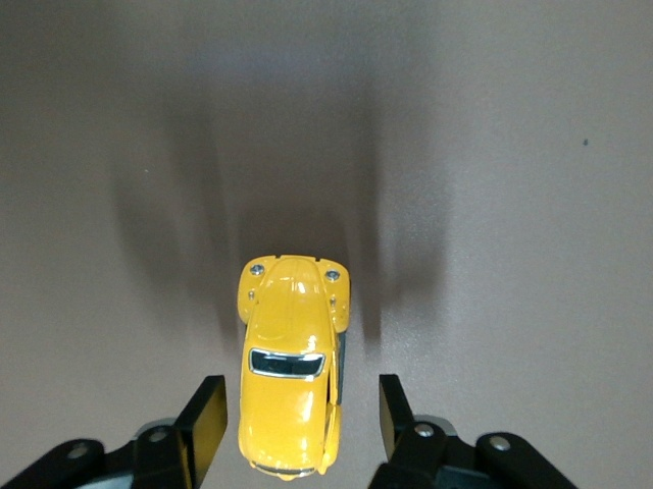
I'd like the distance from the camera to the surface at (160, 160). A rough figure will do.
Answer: Somewhere near 16cm.
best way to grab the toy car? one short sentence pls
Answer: Close the fingers gently on both sides of the body so the paint doesn't get scratched.
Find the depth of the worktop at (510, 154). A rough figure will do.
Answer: Depth: 16cm.
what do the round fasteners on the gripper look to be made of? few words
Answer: Shiny metal, probably steel
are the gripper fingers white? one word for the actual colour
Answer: Black
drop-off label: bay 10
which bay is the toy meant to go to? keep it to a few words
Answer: Bay 10
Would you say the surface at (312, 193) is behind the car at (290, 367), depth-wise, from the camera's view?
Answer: yes
